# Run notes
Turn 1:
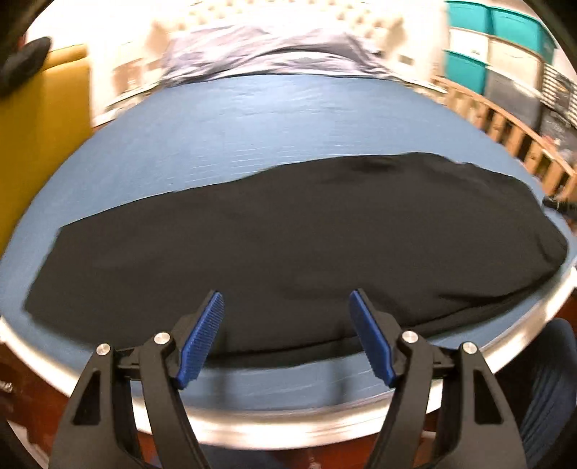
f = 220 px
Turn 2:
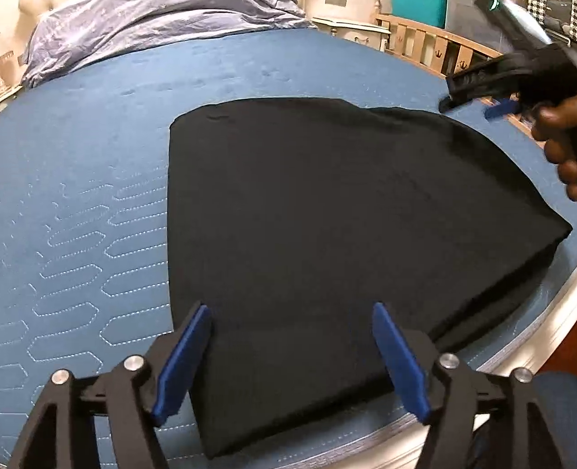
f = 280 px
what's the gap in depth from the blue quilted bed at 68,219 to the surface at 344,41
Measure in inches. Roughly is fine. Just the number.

27

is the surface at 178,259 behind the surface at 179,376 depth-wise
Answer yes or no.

Yes

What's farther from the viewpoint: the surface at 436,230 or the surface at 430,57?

surface at 430,57

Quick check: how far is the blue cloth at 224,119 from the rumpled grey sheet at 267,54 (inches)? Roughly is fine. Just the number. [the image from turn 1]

37

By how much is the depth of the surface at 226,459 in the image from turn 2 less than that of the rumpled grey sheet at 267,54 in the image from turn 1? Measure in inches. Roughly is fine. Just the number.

34

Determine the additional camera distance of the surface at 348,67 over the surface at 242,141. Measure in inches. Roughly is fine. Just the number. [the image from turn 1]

26

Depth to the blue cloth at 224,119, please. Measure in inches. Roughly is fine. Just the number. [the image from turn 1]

17

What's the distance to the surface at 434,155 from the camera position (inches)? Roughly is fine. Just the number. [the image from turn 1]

12

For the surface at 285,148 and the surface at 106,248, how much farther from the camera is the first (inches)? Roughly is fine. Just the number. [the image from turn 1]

5

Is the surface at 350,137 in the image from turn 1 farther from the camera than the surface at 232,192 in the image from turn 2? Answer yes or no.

Yes

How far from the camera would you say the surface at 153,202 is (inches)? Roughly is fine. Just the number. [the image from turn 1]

10

